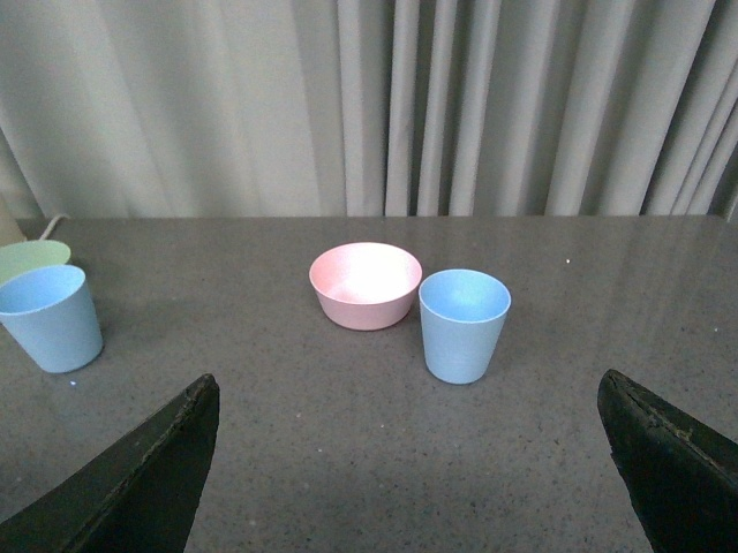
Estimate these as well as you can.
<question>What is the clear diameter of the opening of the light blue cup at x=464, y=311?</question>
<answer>2.8 inches</answer>
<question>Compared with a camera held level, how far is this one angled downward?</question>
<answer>33 degrees</answer>
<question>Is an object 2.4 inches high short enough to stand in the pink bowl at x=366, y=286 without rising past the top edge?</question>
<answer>no</answer>
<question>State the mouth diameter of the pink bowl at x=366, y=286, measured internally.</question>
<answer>4.4 inches</answer>
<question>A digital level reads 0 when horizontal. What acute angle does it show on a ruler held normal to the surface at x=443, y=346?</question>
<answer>8 degrees</answer>
